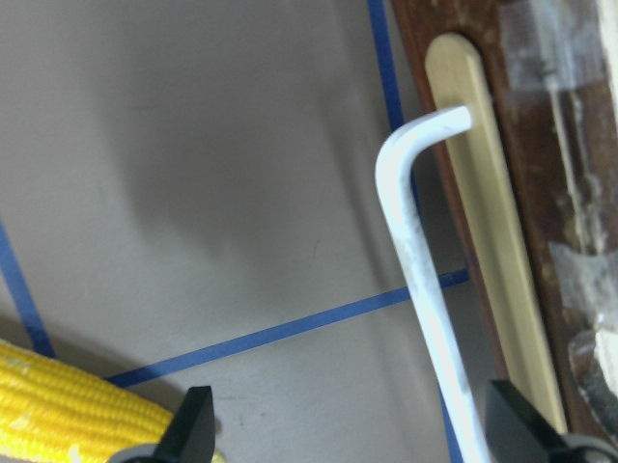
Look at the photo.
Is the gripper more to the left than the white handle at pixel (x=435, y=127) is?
Yes
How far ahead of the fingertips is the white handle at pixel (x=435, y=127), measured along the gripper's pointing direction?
0.027 meters along the approach axis.
